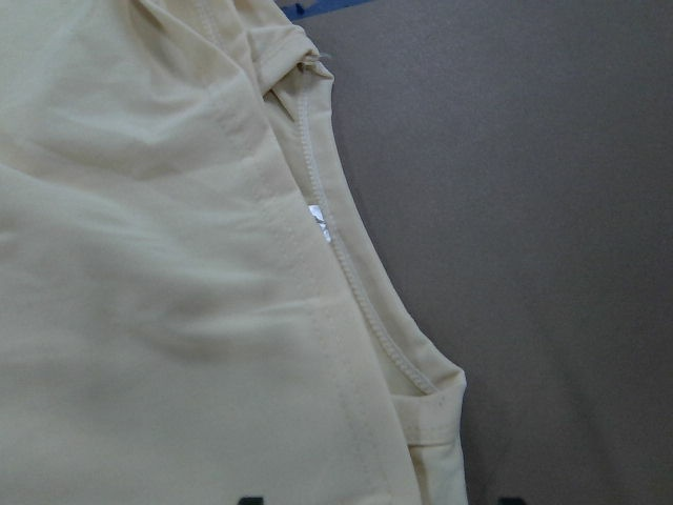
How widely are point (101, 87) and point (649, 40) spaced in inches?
10.47

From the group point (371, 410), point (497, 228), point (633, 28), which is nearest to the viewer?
point (371, 410)

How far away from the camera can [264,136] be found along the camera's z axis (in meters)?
0.23

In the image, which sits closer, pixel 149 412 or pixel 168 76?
pixel 149 412

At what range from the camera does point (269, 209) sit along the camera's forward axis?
21.4cm

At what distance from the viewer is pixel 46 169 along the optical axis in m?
0.23

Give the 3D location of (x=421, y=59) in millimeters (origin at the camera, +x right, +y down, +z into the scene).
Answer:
(41, -94, 239)

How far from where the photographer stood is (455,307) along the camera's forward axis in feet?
0.66

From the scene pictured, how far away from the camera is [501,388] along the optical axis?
0.619ft

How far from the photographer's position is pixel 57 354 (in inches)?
7.92

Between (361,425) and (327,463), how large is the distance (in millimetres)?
19

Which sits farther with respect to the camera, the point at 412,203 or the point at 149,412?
the point at 412,203

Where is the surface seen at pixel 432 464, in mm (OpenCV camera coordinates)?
(35, 79, 180)

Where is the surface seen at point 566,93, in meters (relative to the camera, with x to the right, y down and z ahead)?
(0.106, -0.073, 0.226)

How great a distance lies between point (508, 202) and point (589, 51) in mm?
89

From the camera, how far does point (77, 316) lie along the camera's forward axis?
206mm

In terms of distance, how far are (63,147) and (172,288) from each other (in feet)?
0.29

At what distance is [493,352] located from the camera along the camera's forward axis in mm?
193

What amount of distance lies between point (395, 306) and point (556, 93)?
0.13 meters

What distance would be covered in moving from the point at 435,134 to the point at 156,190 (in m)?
0.13

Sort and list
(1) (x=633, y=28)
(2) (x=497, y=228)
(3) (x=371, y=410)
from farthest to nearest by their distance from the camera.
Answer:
(1) (x=633, y=28) → (2) (x=497, y=228) → (3) (x=371, y=410)

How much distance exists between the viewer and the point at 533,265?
202 millimetres
